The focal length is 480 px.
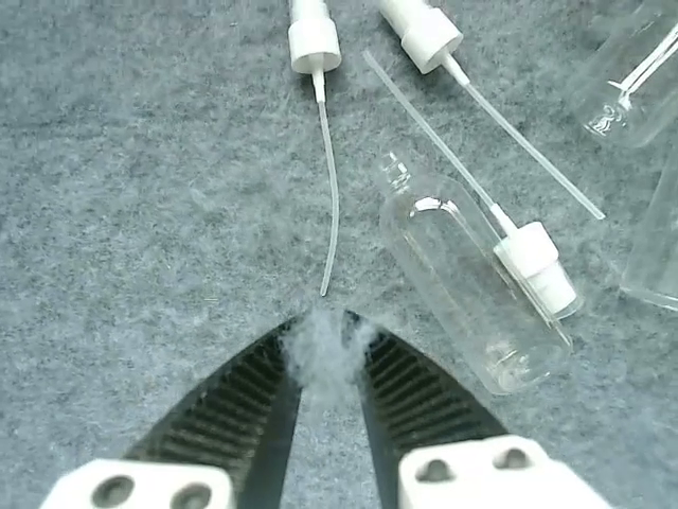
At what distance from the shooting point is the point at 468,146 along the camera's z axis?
23.0 cm

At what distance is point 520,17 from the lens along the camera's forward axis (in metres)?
0.229

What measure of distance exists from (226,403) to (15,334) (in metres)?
0.203

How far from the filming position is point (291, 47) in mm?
222

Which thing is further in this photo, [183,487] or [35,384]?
[35,384]

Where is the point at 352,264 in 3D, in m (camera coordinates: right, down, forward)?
(0.006, 0.005, 0.233)

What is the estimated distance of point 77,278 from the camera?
24.2 cm

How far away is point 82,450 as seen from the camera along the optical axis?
0.243 meters

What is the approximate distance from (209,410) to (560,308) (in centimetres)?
17.3

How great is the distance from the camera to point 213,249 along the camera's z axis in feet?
0.780

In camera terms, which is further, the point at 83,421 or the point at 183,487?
the point at 83,421

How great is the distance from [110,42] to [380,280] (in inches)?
7.10

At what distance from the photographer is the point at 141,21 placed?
0.241 meters

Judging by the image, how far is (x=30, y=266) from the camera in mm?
244

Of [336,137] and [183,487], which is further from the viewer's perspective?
[336,137]

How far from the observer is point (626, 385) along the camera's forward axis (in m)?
0.227

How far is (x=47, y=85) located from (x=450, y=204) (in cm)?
21.2

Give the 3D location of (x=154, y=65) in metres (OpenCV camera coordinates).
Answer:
(-0.092, -0.094, 0.240)

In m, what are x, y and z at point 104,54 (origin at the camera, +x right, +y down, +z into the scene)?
(-0.118, -0.100, 0.242)

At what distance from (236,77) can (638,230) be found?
0.206m

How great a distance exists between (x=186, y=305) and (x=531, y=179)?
0.584ft
